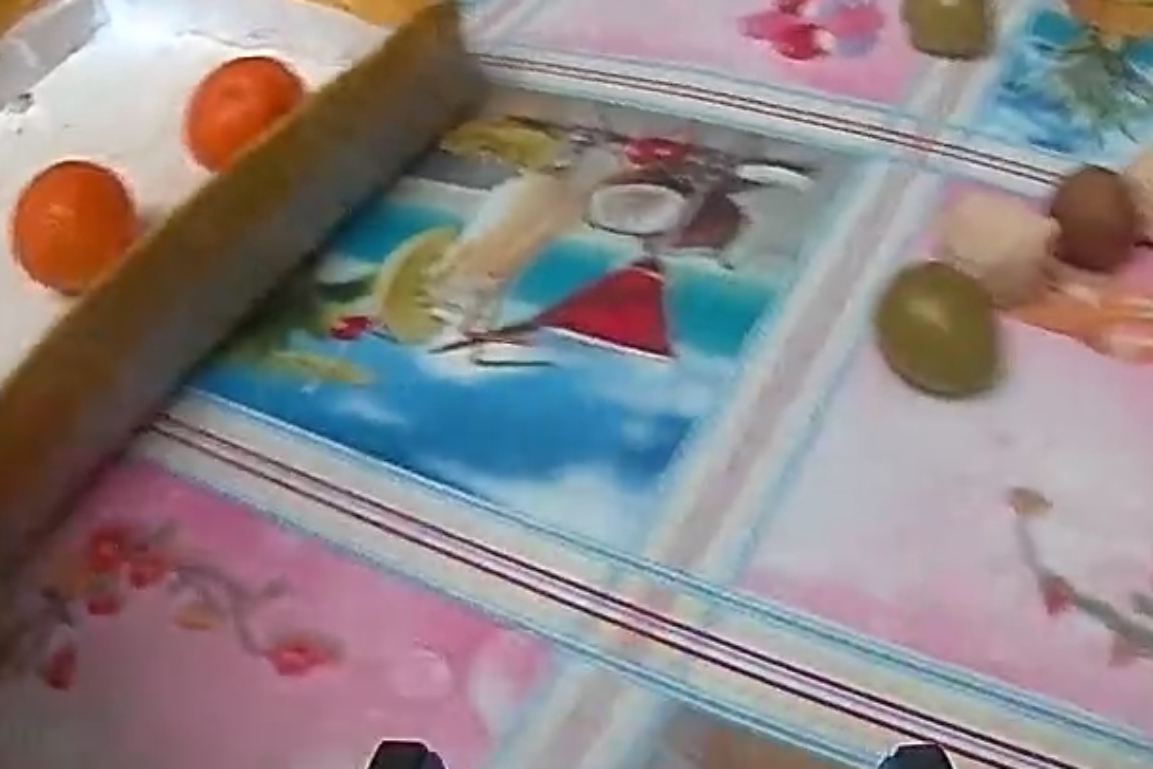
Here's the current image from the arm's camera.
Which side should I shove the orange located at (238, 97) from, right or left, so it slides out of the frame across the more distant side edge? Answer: left
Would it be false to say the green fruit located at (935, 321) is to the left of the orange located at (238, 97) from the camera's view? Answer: yes
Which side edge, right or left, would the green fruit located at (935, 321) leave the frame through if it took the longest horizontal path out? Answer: left
